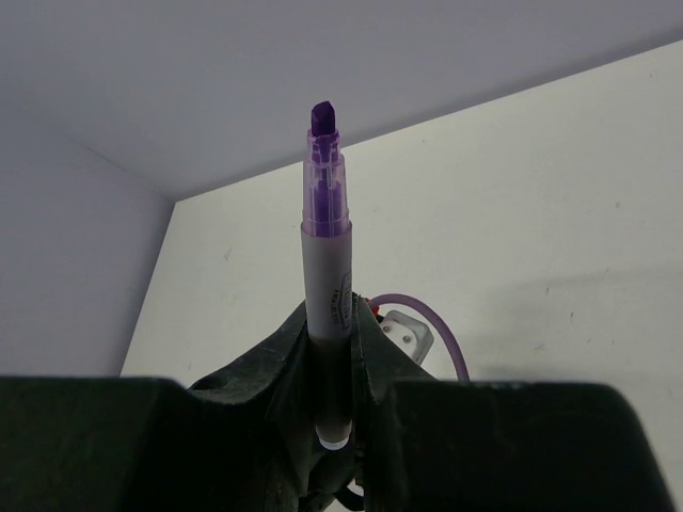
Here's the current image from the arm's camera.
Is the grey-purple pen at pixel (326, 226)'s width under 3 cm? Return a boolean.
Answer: true
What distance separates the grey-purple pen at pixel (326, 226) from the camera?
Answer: ~89 mm
